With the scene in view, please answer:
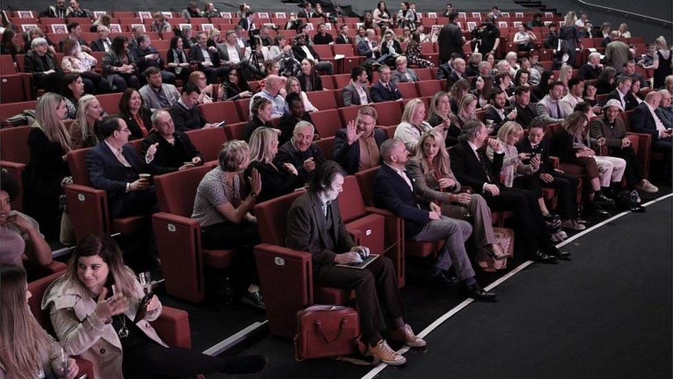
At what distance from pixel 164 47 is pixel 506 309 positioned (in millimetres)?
6173

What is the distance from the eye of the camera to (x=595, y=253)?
478cm

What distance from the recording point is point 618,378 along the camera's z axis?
10.3ft

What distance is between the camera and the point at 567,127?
5.80 metres

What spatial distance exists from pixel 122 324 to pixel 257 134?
167 centimetres

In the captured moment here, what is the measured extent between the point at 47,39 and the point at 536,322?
20.7 ft

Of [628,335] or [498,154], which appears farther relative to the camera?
[498,154]

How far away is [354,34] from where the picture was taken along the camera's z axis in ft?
37.3

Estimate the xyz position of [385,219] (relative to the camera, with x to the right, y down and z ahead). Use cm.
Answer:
(28, 17, 404)

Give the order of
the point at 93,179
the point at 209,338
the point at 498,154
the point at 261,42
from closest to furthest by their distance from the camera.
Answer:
the point at 209,338, the point at 93,179, the point at 498,154, the point at 261,42

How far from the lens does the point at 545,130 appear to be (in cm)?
596

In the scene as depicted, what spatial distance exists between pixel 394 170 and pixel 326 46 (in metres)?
5.68

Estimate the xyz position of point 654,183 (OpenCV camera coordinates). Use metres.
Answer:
(3.07, -0.06, 6.69)

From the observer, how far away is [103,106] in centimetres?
571

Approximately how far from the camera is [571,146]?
577 cm

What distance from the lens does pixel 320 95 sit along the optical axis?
6.77m

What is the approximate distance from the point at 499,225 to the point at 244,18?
682cm

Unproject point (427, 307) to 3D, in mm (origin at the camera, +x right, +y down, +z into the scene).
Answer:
(515, 665, 3898)

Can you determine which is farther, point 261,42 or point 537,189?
point 261,42

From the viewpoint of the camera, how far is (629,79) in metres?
7.39

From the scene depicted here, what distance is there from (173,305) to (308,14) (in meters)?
9.41

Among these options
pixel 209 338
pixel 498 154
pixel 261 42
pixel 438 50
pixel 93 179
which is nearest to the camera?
pixel 209 338

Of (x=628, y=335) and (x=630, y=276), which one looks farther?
(x=630, y=276)
